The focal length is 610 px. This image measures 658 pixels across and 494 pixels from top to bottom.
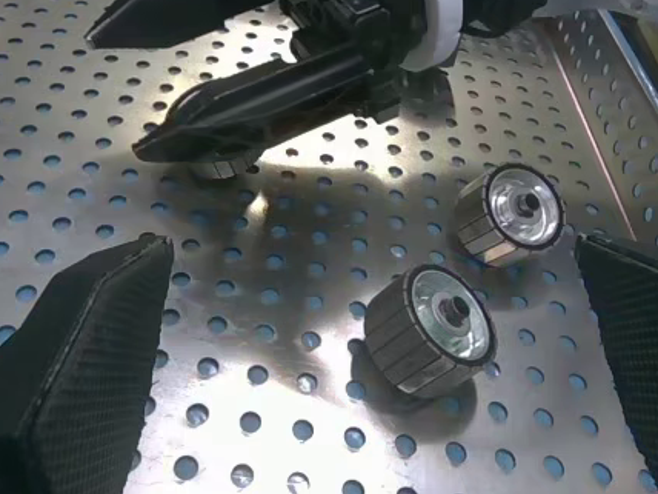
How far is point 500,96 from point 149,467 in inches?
9.81

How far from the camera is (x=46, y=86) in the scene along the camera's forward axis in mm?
246

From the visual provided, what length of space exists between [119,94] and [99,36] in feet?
0.144

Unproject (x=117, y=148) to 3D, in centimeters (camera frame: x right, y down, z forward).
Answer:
(-8.2, -3.8, 23.1)

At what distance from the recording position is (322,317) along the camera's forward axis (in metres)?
0.200

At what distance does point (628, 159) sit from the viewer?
10.94 inches

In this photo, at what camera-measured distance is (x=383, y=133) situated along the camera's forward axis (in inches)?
10.77

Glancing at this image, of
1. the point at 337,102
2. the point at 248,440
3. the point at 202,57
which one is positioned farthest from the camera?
the point at 202,57

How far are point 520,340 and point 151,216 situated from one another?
13.5cm

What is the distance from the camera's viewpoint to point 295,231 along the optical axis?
22.3cm

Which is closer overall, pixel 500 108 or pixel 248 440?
pixel 248 440

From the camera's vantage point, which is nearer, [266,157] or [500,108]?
[266,157]

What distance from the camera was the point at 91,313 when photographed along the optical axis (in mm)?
72

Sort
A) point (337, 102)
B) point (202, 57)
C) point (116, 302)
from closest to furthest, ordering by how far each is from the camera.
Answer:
point (116, 302) → point (337, 102) → point (202, 57)

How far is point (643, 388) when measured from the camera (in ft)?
0.281

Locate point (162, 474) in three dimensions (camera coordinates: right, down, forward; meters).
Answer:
(-0.043, 0.058, 0.158)

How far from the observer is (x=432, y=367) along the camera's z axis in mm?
174

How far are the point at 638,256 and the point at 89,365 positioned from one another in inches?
2.94

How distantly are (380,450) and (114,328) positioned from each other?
0.117 m

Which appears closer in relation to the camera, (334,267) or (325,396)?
(325,396)

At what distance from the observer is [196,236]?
8.29 inches

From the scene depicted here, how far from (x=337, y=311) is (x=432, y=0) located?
0.108 metres

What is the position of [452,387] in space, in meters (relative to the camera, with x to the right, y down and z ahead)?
(0.036, 0.040, 0.180)
